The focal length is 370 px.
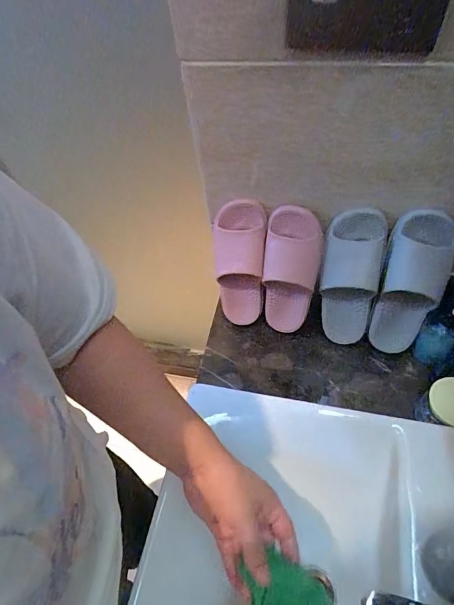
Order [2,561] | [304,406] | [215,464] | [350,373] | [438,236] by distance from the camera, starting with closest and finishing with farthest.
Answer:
[2,561], [215,464], [304,406], [438,236], [350,373]

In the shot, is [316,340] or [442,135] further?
[316,340]

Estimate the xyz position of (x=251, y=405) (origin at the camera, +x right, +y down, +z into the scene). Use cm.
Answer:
(3.8, 16.2, 58.9)

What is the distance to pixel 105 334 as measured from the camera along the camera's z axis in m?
0.381

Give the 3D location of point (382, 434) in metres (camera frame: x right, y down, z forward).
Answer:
(0.227, 0.192, 0.545)

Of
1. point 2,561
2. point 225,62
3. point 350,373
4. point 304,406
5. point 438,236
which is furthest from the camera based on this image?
point 350,373

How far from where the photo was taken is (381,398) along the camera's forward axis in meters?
0.700

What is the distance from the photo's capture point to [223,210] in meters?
0.720

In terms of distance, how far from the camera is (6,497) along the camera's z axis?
0.198 meters

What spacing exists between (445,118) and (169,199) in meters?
0.424

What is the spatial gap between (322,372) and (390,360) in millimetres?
133

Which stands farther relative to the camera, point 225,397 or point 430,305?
point 430,305

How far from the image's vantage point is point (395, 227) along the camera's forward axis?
654 millimetres

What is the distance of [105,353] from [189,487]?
0.551ft

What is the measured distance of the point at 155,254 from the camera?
72.9 cm

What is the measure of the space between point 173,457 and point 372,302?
0.483 meters

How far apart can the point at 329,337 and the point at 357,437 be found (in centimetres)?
24.5

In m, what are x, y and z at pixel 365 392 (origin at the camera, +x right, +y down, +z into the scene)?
(0.263, 0.172, 0.711)

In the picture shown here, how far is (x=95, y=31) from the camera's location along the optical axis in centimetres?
39.0

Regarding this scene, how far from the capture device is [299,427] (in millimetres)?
577

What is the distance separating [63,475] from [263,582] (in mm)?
226

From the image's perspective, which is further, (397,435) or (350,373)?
(350,373)

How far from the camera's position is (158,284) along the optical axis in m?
0.769
